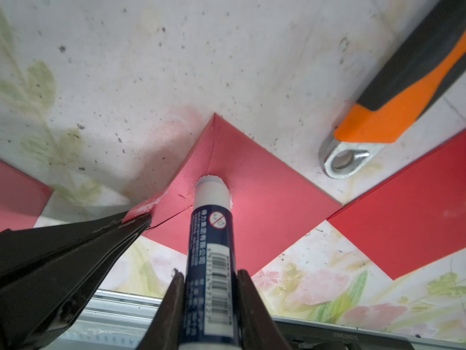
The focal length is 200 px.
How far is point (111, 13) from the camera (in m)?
0.086
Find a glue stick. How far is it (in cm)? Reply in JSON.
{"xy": [210, 230], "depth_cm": 9.5}
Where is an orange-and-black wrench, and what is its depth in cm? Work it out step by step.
Location: (415, 90)
Endpoints: (384, 65), (428, 108)
Apparent size = sqrt((428 - 384)**2 + (108 - 65)**2) = 62 px
Physical size ~ 2.7 cm
Distance = focal length * physical size / apparent size = 200 * 2.7 / 62 = 8.7 cm
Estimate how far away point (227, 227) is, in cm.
9.9
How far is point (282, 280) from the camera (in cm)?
19.1
